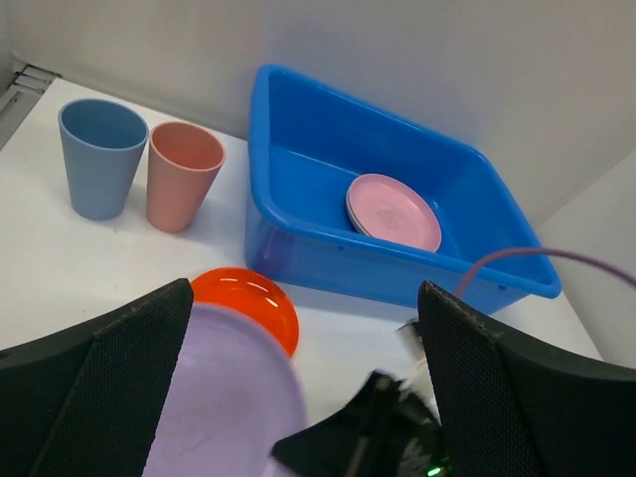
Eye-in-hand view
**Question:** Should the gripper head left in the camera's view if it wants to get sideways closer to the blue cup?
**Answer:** yes

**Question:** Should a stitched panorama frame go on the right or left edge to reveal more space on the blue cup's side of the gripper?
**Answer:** left

